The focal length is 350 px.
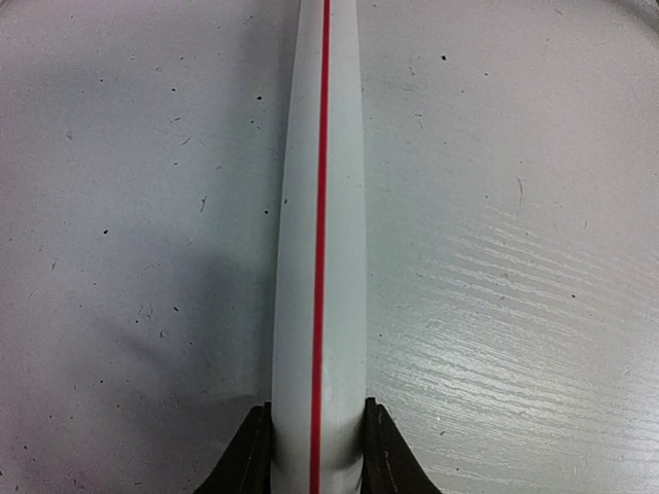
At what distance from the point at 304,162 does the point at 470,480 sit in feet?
0.382

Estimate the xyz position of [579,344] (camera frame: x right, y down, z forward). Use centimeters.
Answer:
(9.1, 3.6, 9.7)

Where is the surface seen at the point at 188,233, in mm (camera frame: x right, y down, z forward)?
(-46, -3, 116)

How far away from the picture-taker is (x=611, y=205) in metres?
0.111

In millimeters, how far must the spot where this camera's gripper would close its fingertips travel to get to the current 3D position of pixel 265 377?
21

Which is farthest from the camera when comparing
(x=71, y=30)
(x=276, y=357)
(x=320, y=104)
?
(x=71, y=30)

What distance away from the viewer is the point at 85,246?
4.63 inches

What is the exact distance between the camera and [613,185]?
11.4 centimetres

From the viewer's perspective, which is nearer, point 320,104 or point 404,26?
point 320,104

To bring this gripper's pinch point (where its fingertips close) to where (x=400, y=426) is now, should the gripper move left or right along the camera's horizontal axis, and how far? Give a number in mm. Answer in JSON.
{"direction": "right", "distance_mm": 24}

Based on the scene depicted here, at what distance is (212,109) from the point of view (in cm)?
13.3

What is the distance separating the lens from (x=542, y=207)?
0.368ft

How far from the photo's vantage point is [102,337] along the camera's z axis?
106mm

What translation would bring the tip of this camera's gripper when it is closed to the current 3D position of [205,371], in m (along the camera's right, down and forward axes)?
(-0.037, -0.011, 0.008)

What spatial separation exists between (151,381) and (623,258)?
18.2 cm

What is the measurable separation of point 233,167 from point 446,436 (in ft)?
0.382

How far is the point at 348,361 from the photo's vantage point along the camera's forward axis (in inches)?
3.51

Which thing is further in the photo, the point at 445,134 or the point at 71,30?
the point at 71,30

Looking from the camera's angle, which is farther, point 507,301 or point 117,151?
point 117,151

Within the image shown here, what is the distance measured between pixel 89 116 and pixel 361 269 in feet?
0.486

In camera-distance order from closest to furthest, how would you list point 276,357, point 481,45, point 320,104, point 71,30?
1. point 276,357
2. point 320,104
3. point 481,45
4. point 71,30

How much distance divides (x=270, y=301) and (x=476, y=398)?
72mm

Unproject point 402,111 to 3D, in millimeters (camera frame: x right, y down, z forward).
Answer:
(32, -50, 127)

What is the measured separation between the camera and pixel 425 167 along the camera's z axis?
119 millimetres

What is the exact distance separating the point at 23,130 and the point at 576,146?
281mm

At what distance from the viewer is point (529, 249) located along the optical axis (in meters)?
0.108

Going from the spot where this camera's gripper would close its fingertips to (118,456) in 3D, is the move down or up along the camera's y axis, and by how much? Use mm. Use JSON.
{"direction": "down", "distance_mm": 24}
